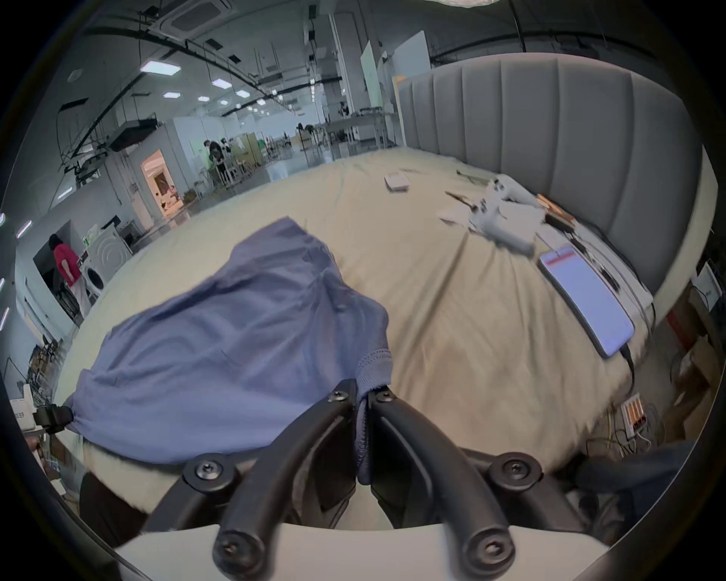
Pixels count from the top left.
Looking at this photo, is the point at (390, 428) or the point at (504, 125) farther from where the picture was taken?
the point at (504, 125)

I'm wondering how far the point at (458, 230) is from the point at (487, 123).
~40.1 cm

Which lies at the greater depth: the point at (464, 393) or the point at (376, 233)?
the point at (376, 233)

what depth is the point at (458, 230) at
~30.4 cm

